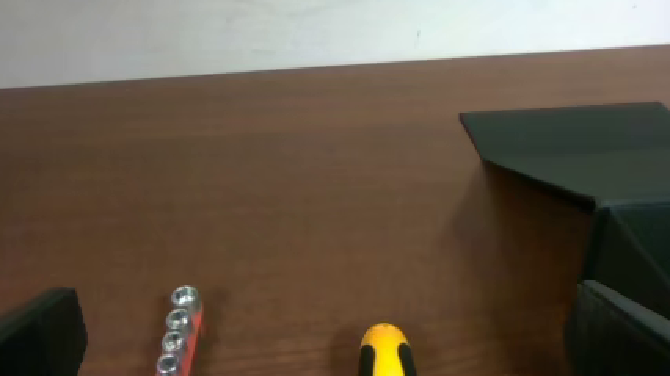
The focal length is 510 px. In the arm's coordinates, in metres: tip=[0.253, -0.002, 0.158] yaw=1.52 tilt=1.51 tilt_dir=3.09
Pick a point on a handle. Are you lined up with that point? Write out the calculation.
Handle: at (386, 373)
Spot straight below the gripper: below the image
Offset right in the image ~ 0.022 m
Offset up in the image ~ 0.081 m
Image right, in the arm's axes = (cos(yaw), sin(yaw)) = (cos(1.52), sin(1.52)) = (0.051, 0.999)
Image up, in the arm's axes = (-sin(yaw), cos(yaw)) = (-0.999, 0.051)
Move = offset right * image right + offset up * image up = 0.022 * (0.051, 0.999) + 0.081 * (-0.999, 0.051) = (-0.080, 0.026) m
New position = tip + move = (0.253, -0.002) + (-0.080, 0.026) = (0.173, 0.024) m
Distance to move = sqrt((-0.080)**2 + 0.026**2) = 0.084 m
Lined up (within 0.02 m)? 0.084 >= 0.02, so no
